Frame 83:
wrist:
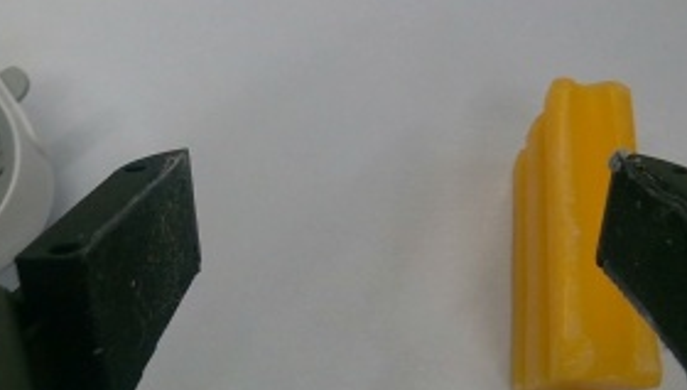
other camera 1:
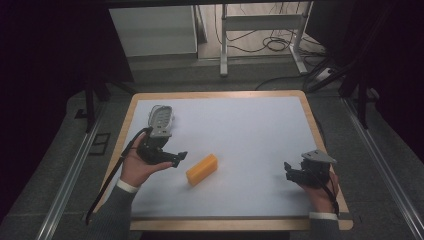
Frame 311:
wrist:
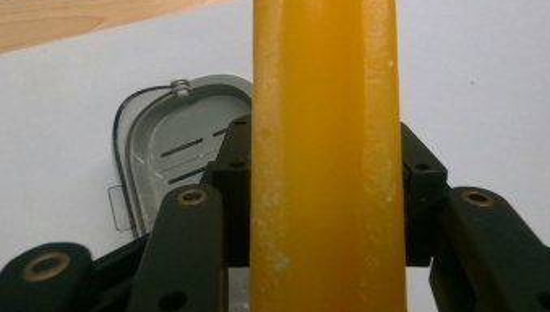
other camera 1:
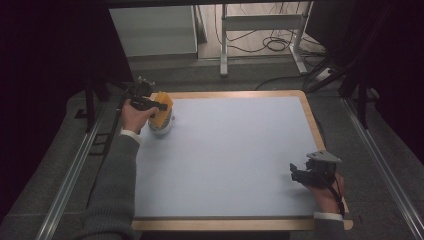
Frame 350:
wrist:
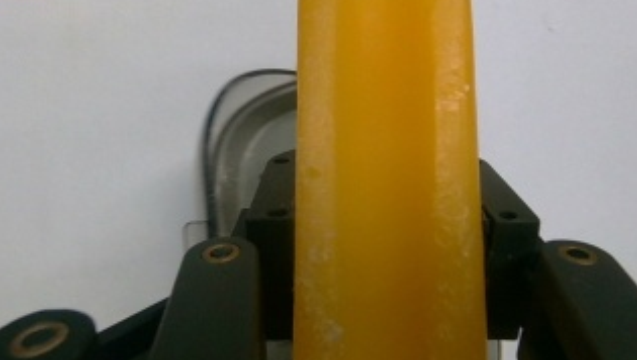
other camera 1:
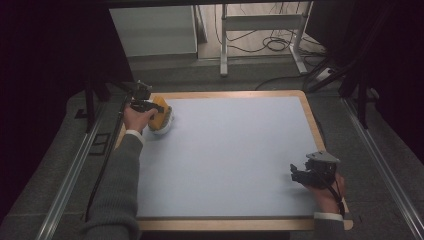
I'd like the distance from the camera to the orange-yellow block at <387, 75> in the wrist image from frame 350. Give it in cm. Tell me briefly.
7.7cm or so.
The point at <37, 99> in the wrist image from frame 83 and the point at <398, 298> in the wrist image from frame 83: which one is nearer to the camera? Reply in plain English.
The point at <398, 298> in the wrist image from frame 83, by the look of it.
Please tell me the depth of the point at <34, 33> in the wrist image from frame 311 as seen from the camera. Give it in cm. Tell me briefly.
Estimated at 26.2cm.
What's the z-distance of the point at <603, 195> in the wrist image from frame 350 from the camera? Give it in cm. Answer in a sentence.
It's 20.5cm away.
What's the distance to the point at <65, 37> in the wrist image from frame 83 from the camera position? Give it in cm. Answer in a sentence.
It's roughly 31.1cm from the lens.
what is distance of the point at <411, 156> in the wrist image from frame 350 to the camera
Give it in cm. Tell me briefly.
About 7.5cm from the camera.
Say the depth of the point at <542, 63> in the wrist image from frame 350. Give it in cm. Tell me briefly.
Estimated at 22.3cm.
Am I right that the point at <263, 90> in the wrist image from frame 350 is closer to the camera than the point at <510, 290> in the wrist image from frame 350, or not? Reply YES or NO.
NO
